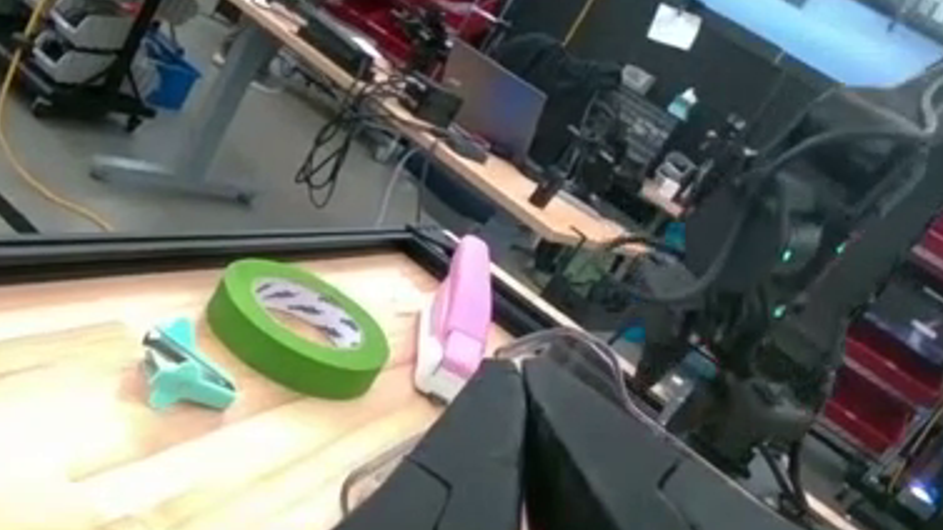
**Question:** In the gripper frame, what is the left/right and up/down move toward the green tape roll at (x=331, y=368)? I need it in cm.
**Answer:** Left: 8.5 cm, down: 17.5 cm.

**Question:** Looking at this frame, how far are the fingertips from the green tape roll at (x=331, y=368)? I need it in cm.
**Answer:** Approximately 39.5 cm.

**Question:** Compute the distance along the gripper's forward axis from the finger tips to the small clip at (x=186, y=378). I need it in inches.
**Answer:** Approximately 10.6 in.

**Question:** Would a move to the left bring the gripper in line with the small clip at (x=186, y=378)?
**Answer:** Yes.

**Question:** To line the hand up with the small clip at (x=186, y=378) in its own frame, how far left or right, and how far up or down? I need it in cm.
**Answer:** Left: 14.6 cm, down: 14.2 cm.

